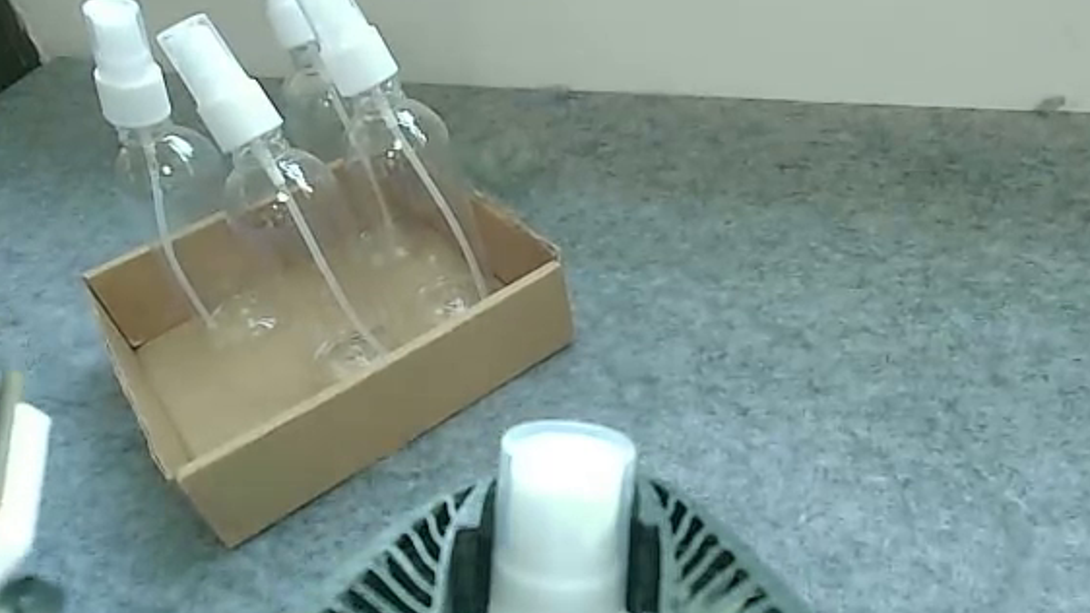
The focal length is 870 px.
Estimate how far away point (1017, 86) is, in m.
0.428
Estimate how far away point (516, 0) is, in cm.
50.2
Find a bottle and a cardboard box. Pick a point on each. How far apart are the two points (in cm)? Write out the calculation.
Bottle: pixel (284, 200), depth ≈ 30.5 cm
Cardboard box: pixel (255, 449), depth ≈ 28.5 cm
Gap across the image ≈ 8.4 cm
Depth gap = 30.5 - 28.5 = 2.0 cm
Total distance = √(gap across the image² + depth gap²) = √(8.4² + 2.0²) = 8.6 cm
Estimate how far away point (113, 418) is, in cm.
36.3
